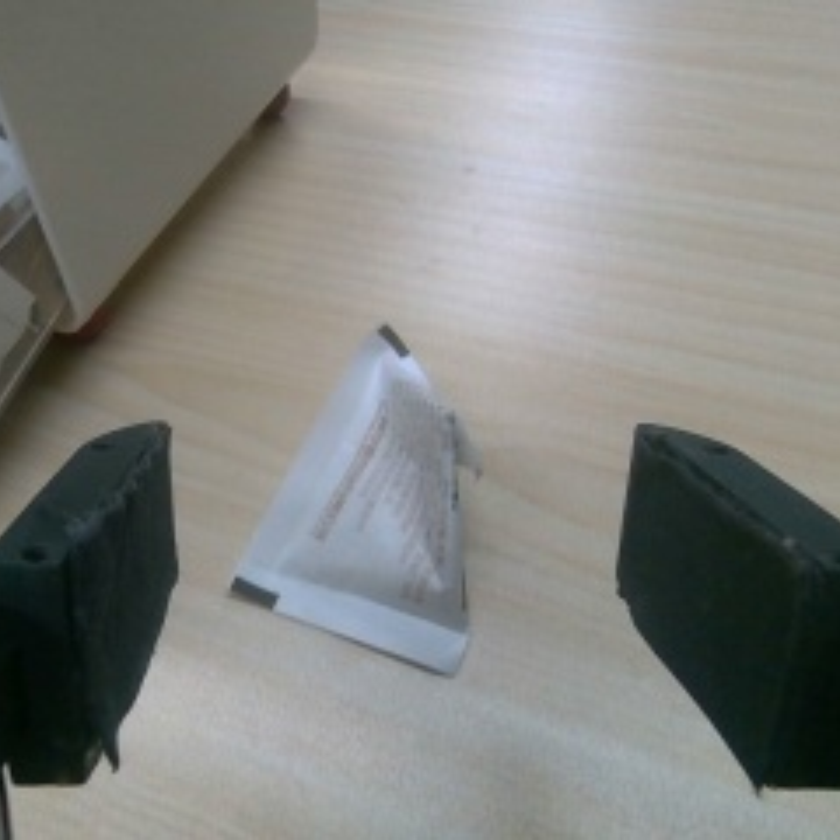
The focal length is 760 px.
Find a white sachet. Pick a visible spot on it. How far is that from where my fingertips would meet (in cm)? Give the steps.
Where the fingertips would meet: pixel (388, 464), depth ≈ 11.2 cm
White sachet: pixel (369, 509), depth ≈ 15.9 cm
Forward = object depth - fingertip depth = 15.9 - 11.2 = 4.7 cm
Right of the fingertips ≈ 0.0 cm
Down from the fingertips ≈ 1.2 cm
Straight-line distance = √(forward² + right² + down²) = √(4.7² + 0.0² + 1.2²) = 4.9 cm
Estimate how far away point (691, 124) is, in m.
0.263
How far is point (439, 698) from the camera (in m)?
0.143
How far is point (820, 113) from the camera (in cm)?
26.4
